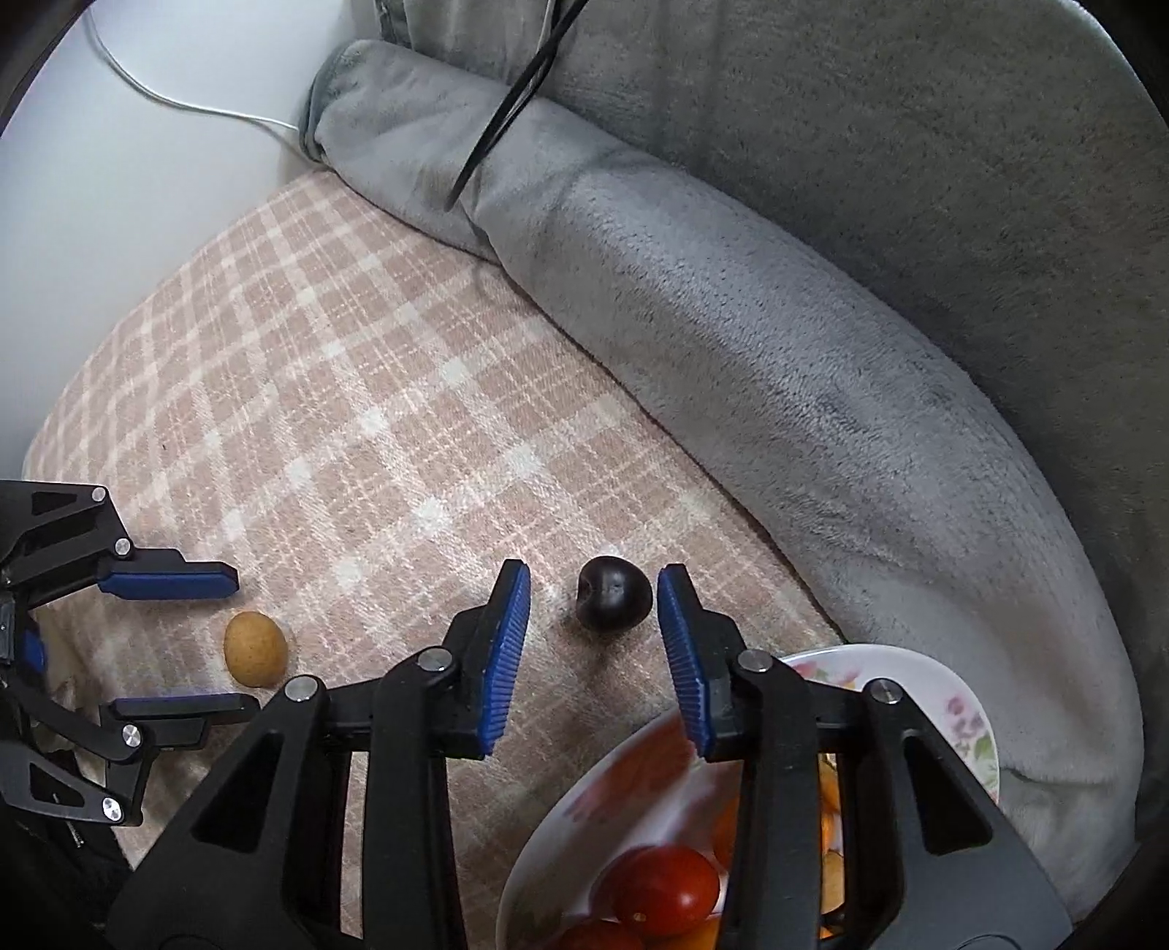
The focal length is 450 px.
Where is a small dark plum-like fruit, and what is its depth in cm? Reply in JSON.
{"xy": [612, 593], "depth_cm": 12.7}
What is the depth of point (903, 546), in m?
0.110
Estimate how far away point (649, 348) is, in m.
0.148
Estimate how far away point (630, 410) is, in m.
0.172
